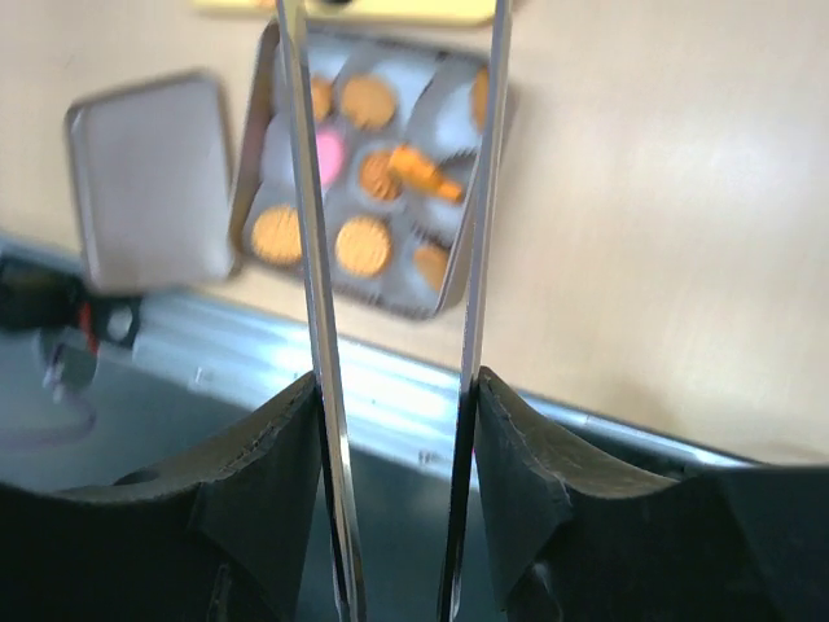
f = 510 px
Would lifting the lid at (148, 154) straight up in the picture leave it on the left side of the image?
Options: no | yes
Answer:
yes
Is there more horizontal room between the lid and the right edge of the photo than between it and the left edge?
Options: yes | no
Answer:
yes
